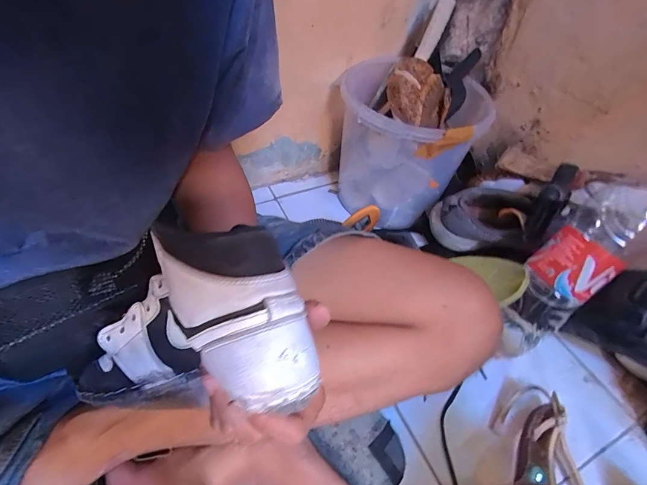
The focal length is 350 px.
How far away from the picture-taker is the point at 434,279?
0.34 m

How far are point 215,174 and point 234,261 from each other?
8.81 inches

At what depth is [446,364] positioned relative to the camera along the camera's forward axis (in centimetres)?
32.4

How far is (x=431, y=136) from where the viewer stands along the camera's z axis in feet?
1.61

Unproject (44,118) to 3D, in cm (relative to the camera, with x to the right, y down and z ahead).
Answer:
(-16.4, -7.3, 20.1)

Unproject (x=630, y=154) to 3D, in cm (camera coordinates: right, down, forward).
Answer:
(54.7, -15.7, 62.9)

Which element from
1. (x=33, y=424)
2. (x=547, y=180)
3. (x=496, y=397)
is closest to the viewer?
(x=33, y=424)

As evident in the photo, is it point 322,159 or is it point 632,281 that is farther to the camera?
point 322,159

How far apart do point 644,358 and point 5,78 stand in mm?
685

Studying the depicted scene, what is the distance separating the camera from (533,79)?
0.62m

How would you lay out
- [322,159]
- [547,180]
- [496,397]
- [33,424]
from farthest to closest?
[322,159] > [547,180] > [496,397] > [33,424]

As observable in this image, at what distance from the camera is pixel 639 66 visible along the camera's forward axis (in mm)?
470

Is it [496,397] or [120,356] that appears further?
[496,397]

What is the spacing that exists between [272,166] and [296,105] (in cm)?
13.2

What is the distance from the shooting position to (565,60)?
56.0 cm

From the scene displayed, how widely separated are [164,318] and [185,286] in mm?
85

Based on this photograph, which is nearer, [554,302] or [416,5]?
[554,302]

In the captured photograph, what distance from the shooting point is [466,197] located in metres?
0.55

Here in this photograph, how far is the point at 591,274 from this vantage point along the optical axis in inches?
16.30

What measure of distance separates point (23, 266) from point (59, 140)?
0.351 ft

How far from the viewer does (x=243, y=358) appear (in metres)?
0.19

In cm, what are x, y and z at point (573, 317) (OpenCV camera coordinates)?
(33.5, 10.1, 47.0)

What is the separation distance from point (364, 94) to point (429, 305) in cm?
45.6
